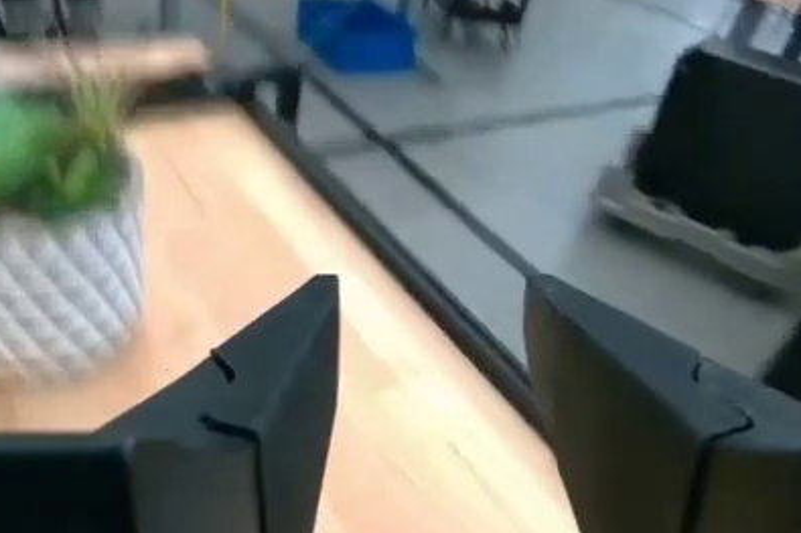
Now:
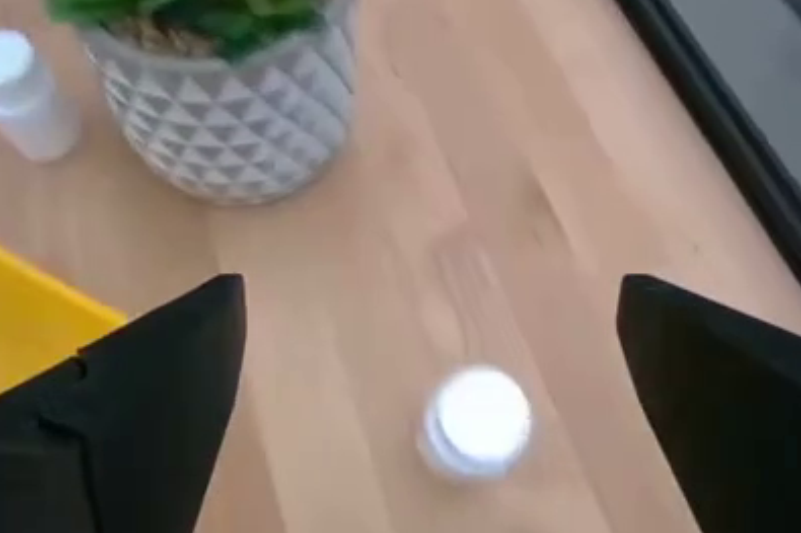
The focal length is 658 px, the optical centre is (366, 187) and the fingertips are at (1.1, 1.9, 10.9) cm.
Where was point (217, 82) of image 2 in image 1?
[38, 244]
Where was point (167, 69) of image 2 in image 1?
out of view
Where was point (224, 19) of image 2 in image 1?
[43, 200]
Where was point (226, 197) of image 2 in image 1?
[37, 375]
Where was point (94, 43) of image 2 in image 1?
out of view
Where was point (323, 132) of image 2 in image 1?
[121, 306]
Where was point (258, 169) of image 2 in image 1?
[70, 340]
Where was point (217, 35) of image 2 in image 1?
[40, 213]
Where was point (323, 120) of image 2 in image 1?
[121, 295]
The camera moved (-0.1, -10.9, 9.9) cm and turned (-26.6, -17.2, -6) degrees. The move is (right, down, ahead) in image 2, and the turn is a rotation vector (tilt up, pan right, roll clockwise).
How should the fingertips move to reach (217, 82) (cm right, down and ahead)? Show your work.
Match in image 1: (38, 244)
Lens distortion: small
Without the rotation = (38, 244) rotated by (26.6, 17.2, 6) degrees = (257, -91)
Disparity in y = -91 − 82 = -173 px
Pixels from centre = -91 − 187 = -278 px
Depth = (focal length × move down − pixels from centre × move ahead) ÷ disparity = (658 × (-10.9) − (-278) × 9.9) ÷ (-173) = (-7172.2 − (-2752.2)) ÷ (-173) = -4420 ÷ (-173) = 25.5 cm
Right of the camera = (x − centre x) × depth ÷ focal length = (217 − 366) × 25.5 ÷ 658 = -5.8 cm
Down from the camera = (y − centre y) × depth ÷ focal length = (82 − 187) × 25.5 ÷ 658 = -4.1 cm
From the fingertips = (right, down, depth) − fingertips = (-5.8, -4.1, 25.5) − (1.1, 1.9, 10.9) = (-6.9, -6.0, 14.6) cm
Is that point where the fingertips would close? no
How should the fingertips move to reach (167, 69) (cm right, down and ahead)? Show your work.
Match in image 1: out of view, so can't triangulate
Estimated depth ≈ 25.5 cm
Right of the camera = (x − centre x) × depth ÷ focal length = (167 − 366) × 25.5 ÷ 658 = -7.7 cm
Down from the camera = (y − centre y) × depth ÷ focal length = (69 − 187) × 25.5 ÷ 658 = -4.6 cm
From the fingertips = (right, down, depth) − fingertips = (-7.7, -4.6, 25.5) − (1.1, 1.9, 10.9) = (-8.8, -6.5, 14.6) cm
Is that point where the fingertips would close? no
